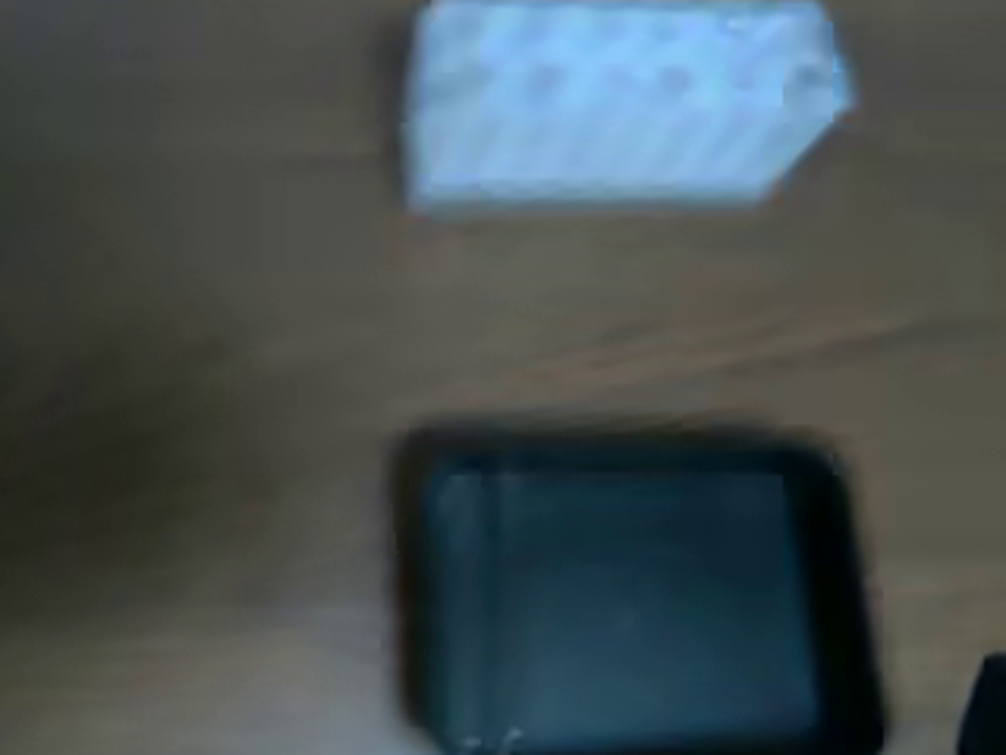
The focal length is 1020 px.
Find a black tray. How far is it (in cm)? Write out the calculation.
Pixel: (630, 586)
Edges: (404, 608), (862, 587)
Span in the image = sqrt((862 - 404)^2 + (608 - 587)^2) = 458 px
Actual span: about 19.8 cm
Depth = focal length * actual span / span in the image = 1020 * 19.8 / 458 = 44.1 cm
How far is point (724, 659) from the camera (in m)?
0.433
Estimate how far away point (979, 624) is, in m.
0.459
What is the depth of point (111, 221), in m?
0.460
